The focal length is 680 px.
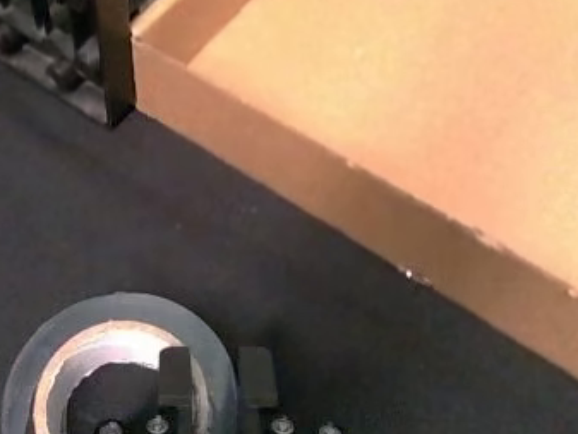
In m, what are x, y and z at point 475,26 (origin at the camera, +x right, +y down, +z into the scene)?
(0.078, -0.081, 0.292)

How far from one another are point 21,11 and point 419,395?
18.8 centimetres

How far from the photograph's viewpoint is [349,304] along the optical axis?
22.0 centimetres

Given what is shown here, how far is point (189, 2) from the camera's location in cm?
23.8

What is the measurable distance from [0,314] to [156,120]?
0.294 feet

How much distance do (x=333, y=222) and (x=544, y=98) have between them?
0.350ft

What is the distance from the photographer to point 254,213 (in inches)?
9.14

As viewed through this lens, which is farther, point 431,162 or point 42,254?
point 431,162

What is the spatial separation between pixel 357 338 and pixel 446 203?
2.44 inches

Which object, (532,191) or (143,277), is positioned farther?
(532,191)

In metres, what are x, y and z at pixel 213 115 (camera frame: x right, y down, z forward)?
(-0.025, -0.034, 0.225)

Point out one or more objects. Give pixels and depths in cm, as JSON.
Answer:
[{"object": "silver tape", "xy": [42, 395], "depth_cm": 17.6}]

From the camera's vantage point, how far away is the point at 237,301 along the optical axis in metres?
0.215

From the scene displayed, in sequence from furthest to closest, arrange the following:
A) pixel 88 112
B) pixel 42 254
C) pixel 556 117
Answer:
pixel 556 117 → pixel 88 112 → pixel 42 254

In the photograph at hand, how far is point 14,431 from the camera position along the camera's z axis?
0.173 metres

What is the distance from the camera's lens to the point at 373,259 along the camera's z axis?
0.753 feet

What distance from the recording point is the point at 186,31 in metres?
0.247

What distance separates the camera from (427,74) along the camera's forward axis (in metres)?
0.275
